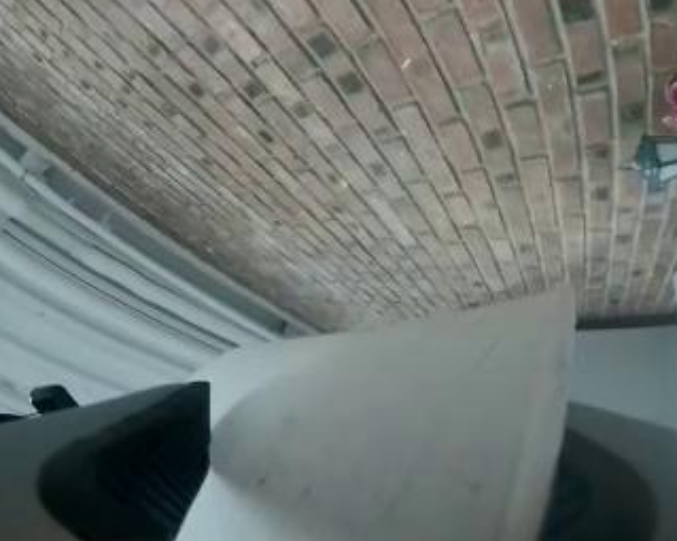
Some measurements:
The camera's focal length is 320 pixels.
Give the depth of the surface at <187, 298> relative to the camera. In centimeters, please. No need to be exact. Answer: 140
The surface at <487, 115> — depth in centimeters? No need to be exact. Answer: 45
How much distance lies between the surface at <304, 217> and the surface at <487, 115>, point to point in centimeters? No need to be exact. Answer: 56
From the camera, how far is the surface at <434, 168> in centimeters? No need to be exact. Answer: 59
